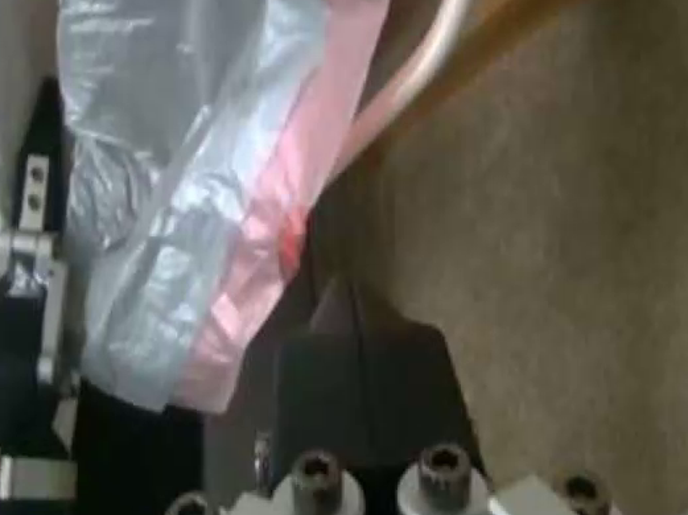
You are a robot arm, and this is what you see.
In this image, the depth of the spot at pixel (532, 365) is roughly 597 mm.
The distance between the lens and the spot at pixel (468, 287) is 662 mm.
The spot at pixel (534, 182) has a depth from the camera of 615 mm.
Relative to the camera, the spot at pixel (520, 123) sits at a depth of 631 mm.
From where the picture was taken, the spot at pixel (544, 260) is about 598 mm away.
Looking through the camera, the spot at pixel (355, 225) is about 805 mm away.
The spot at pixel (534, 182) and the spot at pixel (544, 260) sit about 58 mm from each other.
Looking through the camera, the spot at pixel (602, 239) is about 558 mm away.
